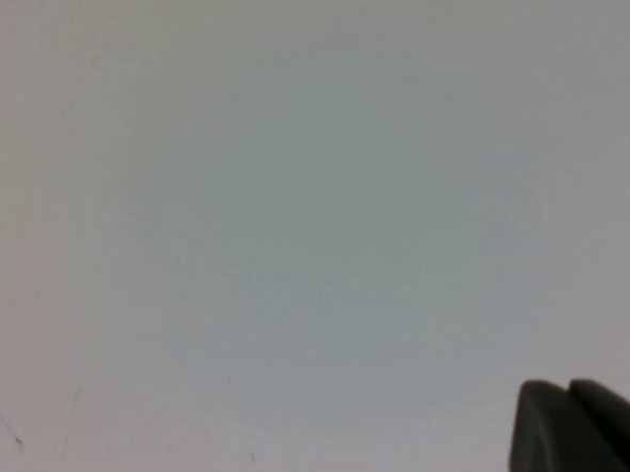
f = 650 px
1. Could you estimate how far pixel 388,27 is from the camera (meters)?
0.492 m
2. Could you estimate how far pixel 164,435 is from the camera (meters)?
0.539 m
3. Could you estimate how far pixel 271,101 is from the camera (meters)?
0.508 m
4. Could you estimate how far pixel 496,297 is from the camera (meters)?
0.508 m
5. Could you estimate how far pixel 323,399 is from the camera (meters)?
0.527 m
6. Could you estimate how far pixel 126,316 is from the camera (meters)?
0.533 m
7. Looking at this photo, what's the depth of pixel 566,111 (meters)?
0.486 m
